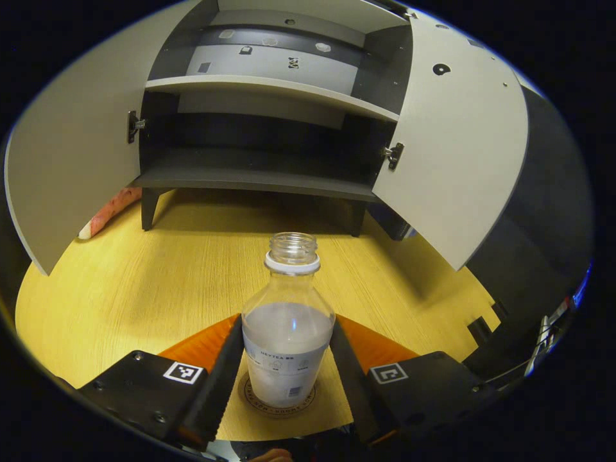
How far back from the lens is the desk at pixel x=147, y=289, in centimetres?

About 20.7 centimetres from the camera.

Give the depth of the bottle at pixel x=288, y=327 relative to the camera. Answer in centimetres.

The camera is 10.3 centimetres from the bottle at pixel x=288, y=327.

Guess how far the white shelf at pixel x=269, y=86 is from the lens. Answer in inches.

Maybe 9.4 inches.

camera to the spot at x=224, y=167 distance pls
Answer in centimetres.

I'd estimate 32.8 centimetres.

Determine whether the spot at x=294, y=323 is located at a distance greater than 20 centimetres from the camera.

no

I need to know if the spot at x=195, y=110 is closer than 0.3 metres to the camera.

no

